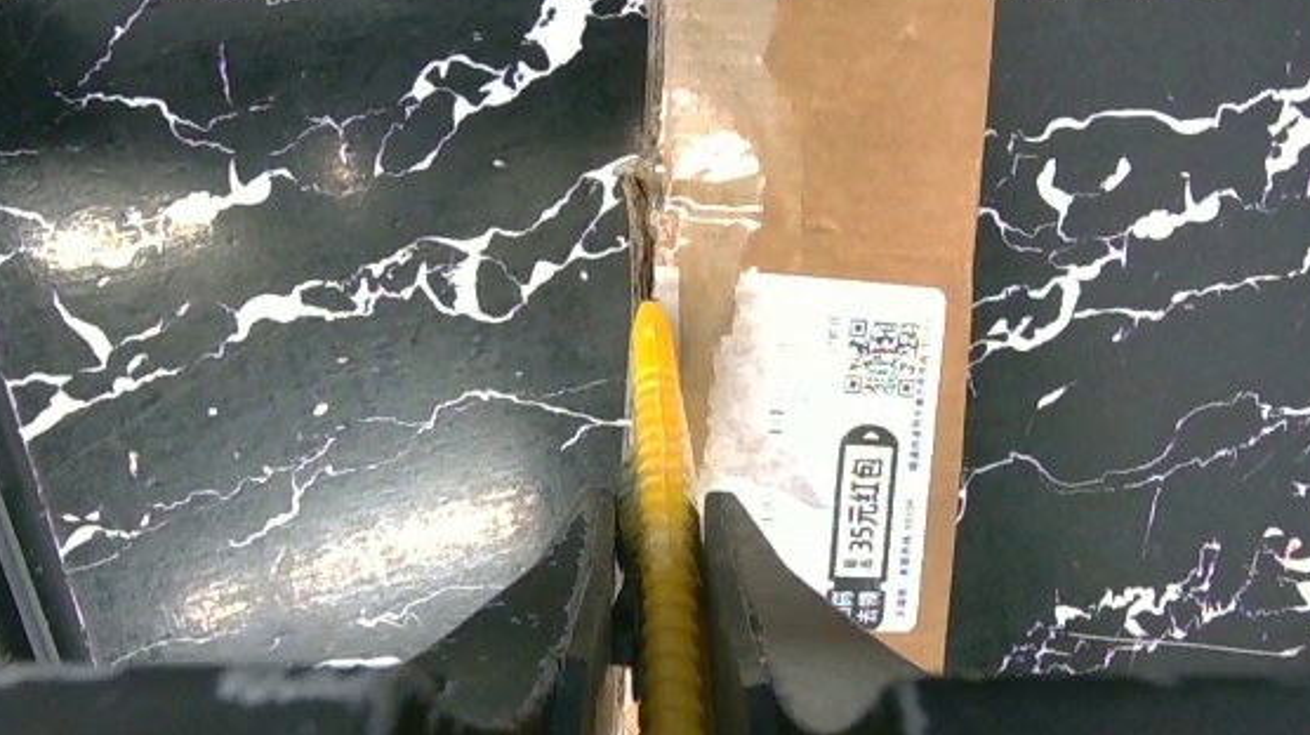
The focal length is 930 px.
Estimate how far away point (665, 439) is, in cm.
14.4
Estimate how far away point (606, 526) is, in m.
0.123
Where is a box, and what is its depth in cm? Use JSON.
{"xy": [821, 20], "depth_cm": 19.2}
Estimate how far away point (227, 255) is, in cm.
25.7
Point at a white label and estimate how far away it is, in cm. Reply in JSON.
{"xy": [828, 366], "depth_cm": 19.8}
